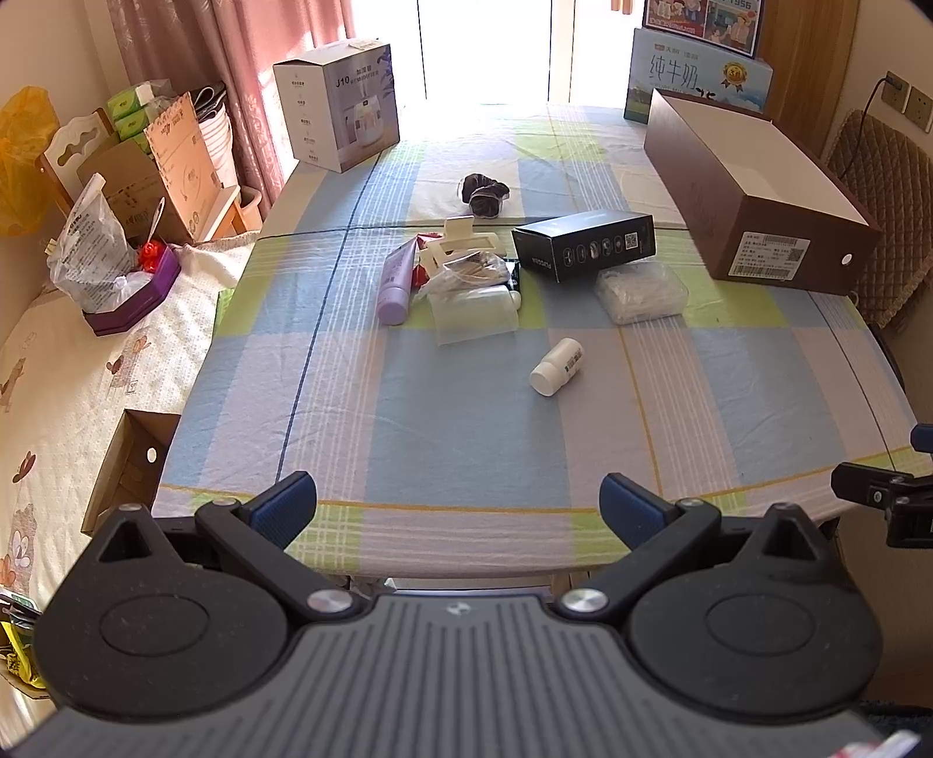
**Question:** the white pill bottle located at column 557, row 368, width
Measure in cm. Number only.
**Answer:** 2.8

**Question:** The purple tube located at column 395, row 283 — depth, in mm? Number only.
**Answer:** 393

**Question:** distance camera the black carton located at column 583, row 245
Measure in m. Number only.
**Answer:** 0.375

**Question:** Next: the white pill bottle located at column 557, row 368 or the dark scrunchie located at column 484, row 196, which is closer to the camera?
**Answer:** white pill bottle

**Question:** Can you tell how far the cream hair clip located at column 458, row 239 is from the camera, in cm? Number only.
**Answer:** 41.1

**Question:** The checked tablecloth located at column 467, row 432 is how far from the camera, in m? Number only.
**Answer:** 0.325

